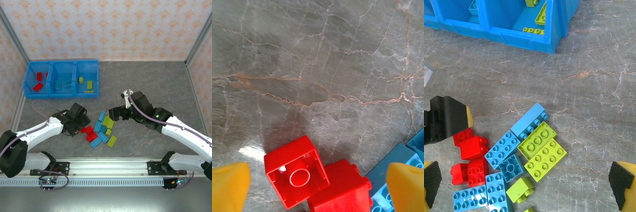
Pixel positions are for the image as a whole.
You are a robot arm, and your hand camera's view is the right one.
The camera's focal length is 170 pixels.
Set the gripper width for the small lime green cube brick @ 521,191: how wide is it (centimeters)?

3.8 cm wide.

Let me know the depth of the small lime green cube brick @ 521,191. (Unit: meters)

Looks like 0.248 m.

